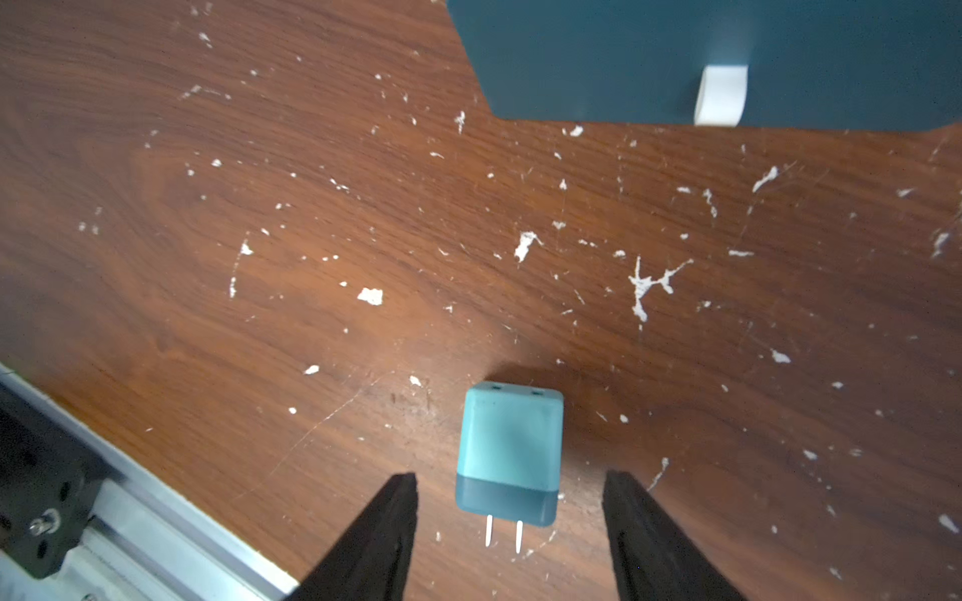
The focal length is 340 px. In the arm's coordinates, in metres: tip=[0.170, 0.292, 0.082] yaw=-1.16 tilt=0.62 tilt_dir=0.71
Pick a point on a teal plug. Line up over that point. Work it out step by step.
Teal plug: at (509, 458)
Spot straight below the gripper: (523, 457)
Offset right in the picture ≈ -0.006 m
Offset up in the picture ≈ -0.001 m
Picture right, in the arm's axes = (cos(yaw), sin(yaw)) = (cos(-1.16), sin(-1.16)) = (0.399, -0.917)
Picture up, in the arm's axes = (-sin(yaw), cos(yaw)) = (0.917, 0.399)
Move = offset right * picture right + offset up * picture up = -0.006 * (0.399, -0.917) + (-0.001) * (0.917, 0.399) = (-0.003, 0.005) m
Goal = tip + move = (0.170, 0.292) + (-0.003, 0.005) = (0.167, 0.297) m
Distance to move = sqrt((-0.003)^2 + 0.005^2) = 0.006 m
Lined up before the move (within 0.02 m)? 0.006 < 0.02, so yes
